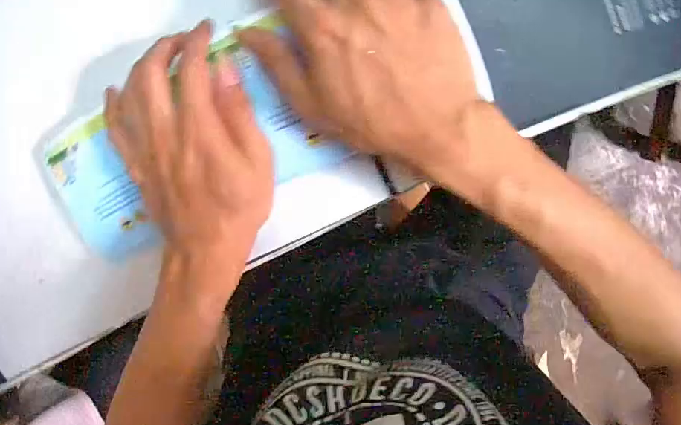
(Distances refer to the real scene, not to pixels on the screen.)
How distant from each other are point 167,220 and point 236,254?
0.159 feet

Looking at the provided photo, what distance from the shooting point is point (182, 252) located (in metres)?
0.271

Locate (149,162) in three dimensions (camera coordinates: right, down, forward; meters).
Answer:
(-0.115, -0.033, 0.260)

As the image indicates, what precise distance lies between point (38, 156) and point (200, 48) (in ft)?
0.587

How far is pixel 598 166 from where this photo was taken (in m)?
1.066

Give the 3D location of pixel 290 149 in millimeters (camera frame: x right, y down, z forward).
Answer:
(-30, -40, 282)

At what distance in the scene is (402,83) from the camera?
0.220m

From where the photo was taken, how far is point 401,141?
0.229 metres

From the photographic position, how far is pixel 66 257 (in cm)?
34.5

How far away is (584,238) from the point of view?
0.230 metres

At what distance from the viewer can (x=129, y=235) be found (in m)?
0.315

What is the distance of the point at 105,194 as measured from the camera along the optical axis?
302mm

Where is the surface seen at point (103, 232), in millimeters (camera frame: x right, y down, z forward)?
(-180, 10, 315)

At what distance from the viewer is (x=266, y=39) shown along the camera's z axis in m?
0.244

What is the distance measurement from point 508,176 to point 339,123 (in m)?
0.091
